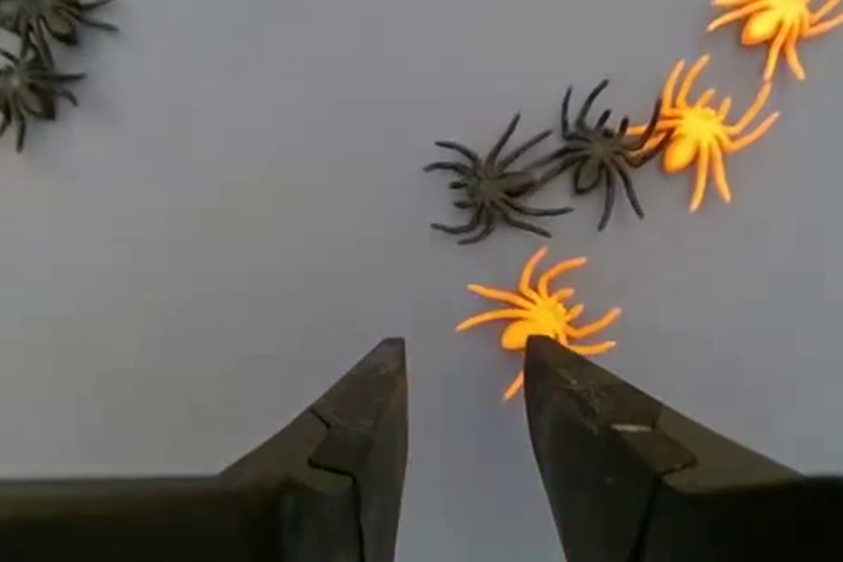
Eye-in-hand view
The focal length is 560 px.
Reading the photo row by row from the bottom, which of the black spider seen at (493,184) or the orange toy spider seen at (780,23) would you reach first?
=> the black spider
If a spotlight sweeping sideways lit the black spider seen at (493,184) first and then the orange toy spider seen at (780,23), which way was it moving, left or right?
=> right
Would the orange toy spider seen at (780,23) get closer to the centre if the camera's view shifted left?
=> no
